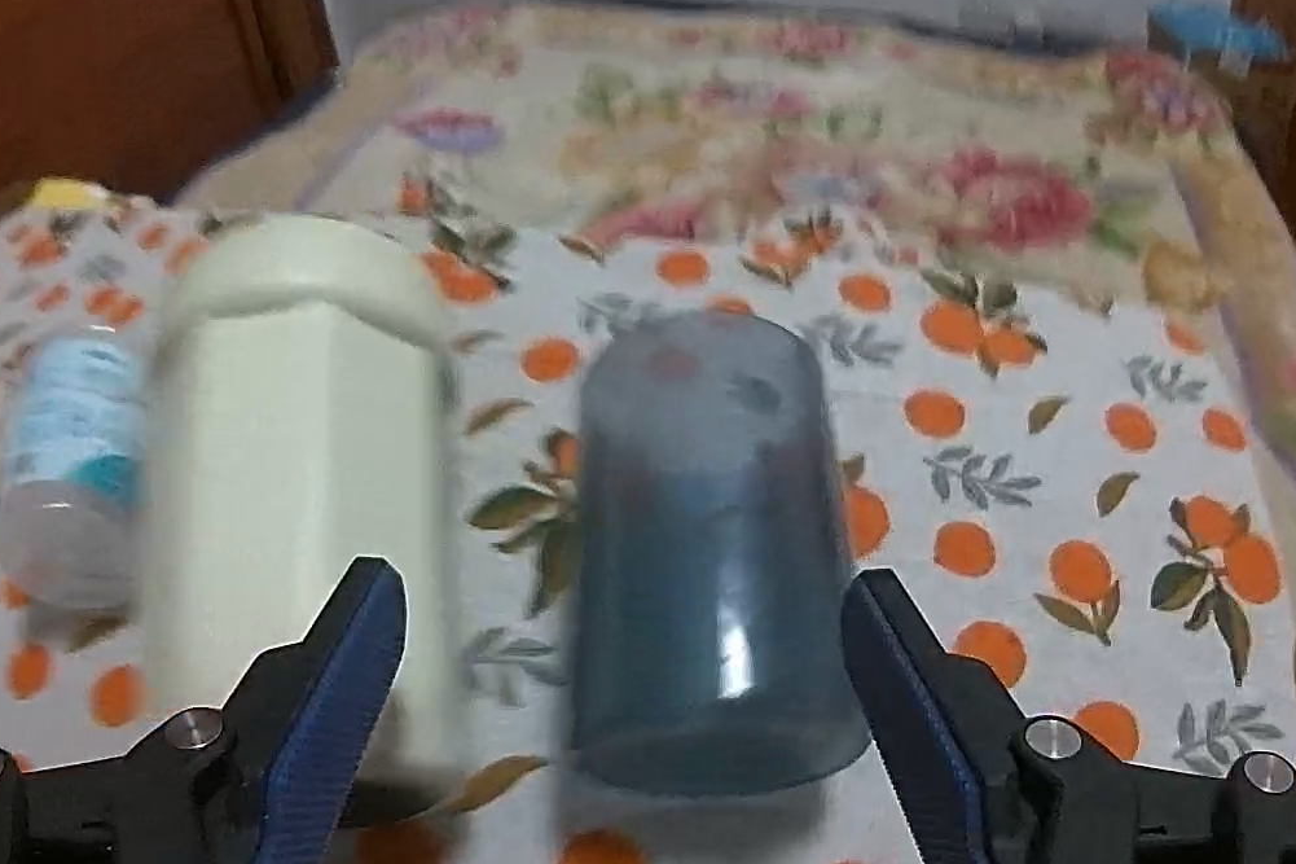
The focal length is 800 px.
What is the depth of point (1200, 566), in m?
0.191
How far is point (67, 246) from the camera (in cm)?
36.8
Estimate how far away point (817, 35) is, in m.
1.132
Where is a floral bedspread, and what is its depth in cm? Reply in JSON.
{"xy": [1093, 175], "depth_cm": 82.5}
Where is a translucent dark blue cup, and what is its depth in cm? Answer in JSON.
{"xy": [711, 521], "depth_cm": 14.9}
